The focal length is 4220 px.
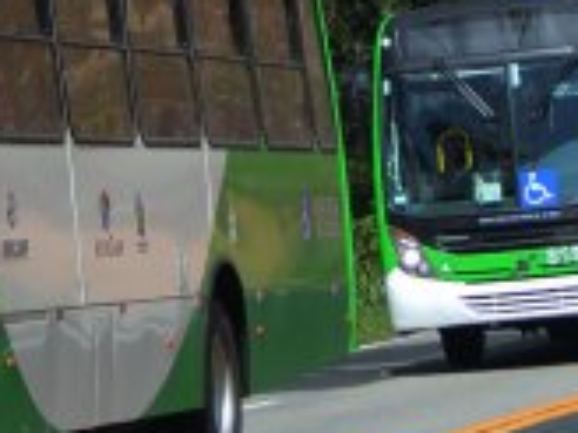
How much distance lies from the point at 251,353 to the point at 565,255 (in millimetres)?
11846

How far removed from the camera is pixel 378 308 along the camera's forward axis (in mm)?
44745

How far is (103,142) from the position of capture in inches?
753

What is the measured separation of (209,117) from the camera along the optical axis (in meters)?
20.9

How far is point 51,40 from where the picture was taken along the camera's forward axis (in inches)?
730

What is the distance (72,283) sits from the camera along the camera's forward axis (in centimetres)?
1848

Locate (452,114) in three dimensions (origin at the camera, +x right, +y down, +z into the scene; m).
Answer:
(1.30, -0.81, 33.57)

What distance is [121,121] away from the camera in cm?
1943

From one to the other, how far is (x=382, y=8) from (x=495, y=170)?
53.8 ft

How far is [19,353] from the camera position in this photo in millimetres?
17642

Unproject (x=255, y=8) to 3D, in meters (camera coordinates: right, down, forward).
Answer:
(-0.17, -1.08, 21.95)

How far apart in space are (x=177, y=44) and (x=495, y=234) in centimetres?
1293

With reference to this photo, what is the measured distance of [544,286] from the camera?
108 ft

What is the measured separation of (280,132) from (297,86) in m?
0.55

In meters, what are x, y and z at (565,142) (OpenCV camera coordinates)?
(2.18, -0.58, 33.32)

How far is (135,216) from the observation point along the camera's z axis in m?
19.5

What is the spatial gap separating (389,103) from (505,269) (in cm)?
179

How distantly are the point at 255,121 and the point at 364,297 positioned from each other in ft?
78.6
